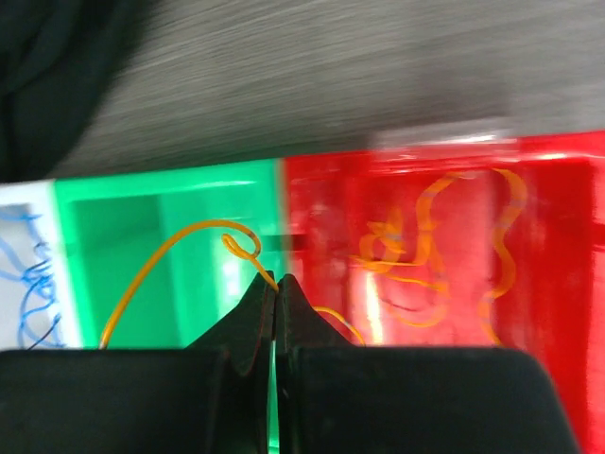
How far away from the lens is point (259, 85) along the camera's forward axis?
240 mm

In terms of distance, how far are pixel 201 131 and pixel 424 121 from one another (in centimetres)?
13.3

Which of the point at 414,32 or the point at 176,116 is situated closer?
the point at 414,32

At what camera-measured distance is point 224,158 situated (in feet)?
0.835

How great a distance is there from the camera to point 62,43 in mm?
204

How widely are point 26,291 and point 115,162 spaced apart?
125 millimetres

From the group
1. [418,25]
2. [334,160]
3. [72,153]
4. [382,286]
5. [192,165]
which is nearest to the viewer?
[334,160]

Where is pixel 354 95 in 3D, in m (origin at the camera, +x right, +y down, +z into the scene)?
(0.029, -0.073, 0.228)

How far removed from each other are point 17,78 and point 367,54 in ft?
0.683

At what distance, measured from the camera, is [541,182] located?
194 mm

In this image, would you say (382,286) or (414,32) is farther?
(382,286)

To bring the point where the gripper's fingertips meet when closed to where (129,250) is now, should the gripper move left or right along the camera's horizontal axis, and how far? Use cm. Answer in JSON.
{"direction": "left", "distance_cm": 9.2}

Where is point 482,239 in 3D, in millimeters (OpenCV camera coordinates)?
(96, 7, 222)

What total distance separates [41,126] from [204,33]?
12.7 centimetres

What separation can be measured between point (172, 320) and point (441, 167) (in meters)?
0.206

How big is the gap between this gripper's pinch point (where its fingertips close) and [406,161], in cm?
6.5

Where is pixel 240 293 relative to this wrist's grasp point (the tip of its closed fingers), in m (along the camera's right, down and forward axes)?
(-0.031, 0.024, 0.119)

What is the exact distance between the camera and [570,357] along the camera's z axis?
169 millimetres

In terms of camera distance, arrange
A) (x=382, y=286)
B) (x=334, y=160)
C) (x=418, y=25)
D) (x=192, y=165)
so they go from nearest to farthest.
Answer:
(x=334, y=160) < (x=418, y=25) < (x=382, y=286) < (x=192, y=165)

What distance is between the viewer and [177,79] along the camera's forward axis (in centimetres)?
25.2

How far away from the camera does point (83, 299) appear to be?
0.205m

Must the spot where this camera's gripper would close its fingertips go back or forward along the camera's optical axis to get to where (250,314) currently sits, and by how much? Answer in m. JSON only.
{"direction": "back", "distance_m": 0.050}

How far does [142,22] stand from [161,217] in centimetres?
12.3

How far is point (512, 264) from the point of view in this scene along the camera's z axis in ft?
0.721

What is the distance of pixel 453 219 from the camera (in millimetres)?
224

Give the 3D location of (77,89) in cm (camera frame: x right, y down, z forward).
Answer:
(-13.7, -8.4, 24.2)

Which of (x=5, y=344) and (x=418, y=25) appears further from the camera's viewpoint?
(x=5, y=344)
